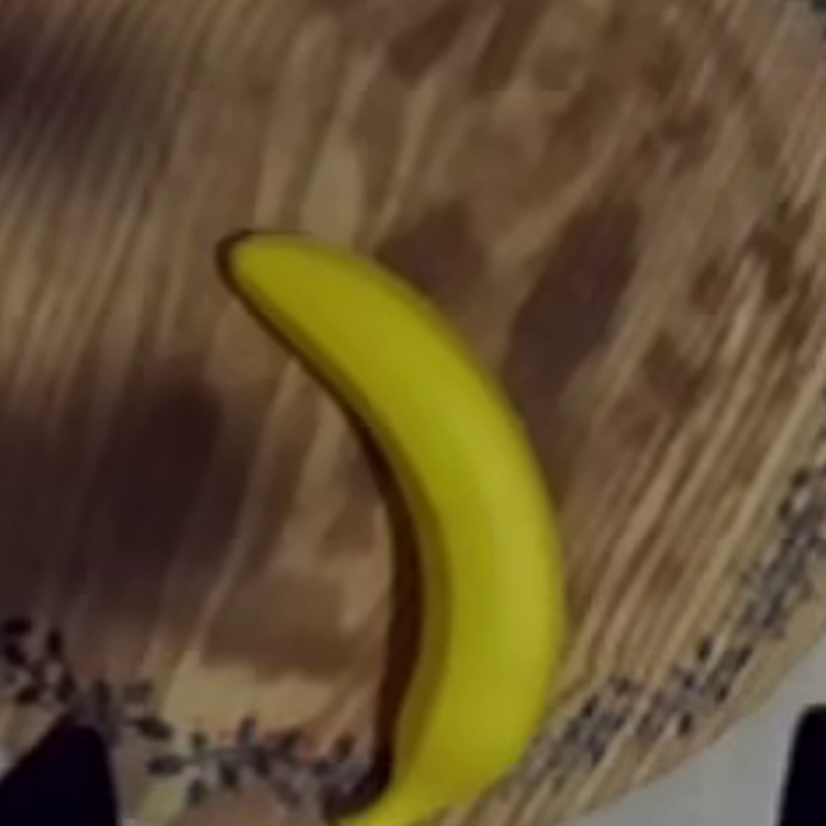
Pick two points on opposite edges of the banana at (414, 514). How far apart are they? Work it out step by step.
True size ~ 14.3 cm
Edges: (365, 260), (469, 799)
Size in the image = sqrt((469 - 365)**2 + (799 - 260)**2) = 549 px
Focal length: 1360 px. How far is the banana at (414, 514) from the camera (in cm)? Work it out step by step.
Depth = focal length * true size / size in the image = 1360 * 14.3 / 549 = 35.4 cm
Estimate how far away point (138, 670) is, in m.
0.35
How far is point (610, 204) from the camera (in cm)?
37.0
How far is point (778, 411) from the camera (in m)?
0.37
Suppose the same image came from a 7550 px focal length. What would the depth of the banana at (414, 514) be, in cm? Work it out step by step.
Depth = focal length * true size / size in the image = 7550 * 14.3 / 549 = 196.7 cm
